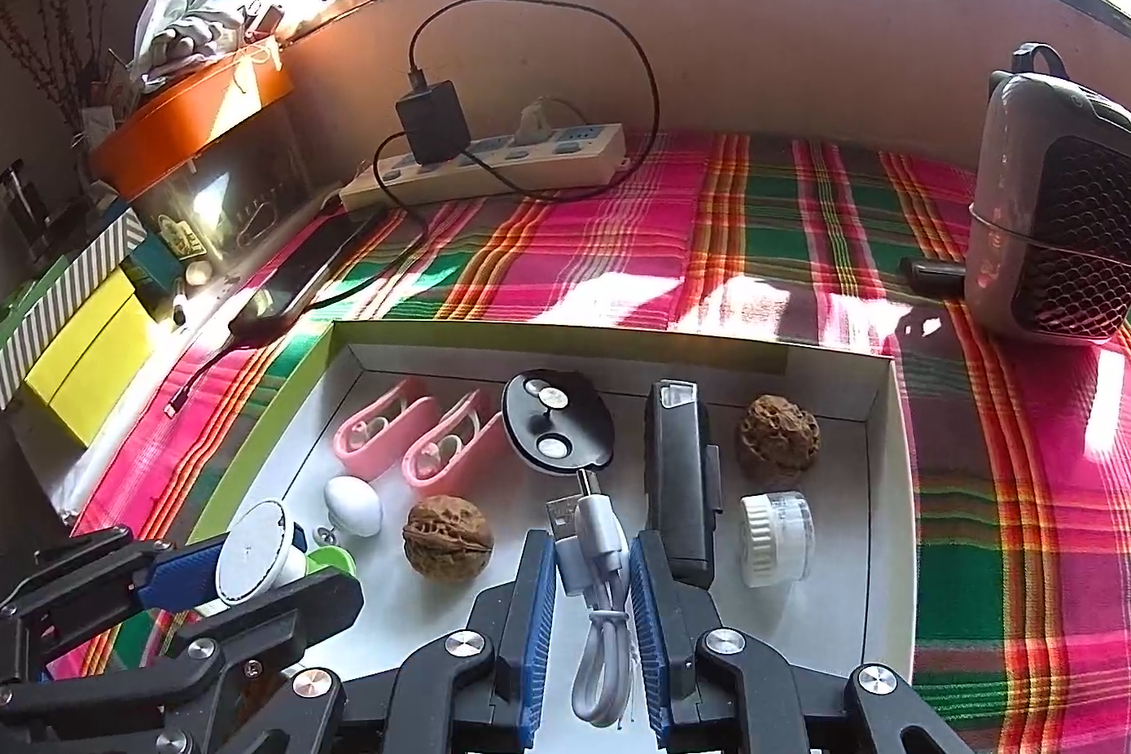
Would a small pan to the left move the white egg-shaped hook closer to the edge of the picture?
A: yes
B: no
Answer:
B
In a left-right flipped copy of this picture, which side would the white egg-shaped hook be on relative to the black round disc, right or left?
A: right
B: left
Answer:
A
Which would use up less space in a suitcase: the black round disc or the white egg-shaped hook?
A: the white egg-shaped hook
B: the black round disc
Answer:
A
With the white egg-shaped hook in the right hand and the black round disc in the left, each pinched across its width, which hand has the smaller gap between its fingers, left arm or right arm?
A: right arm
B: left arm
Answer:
A
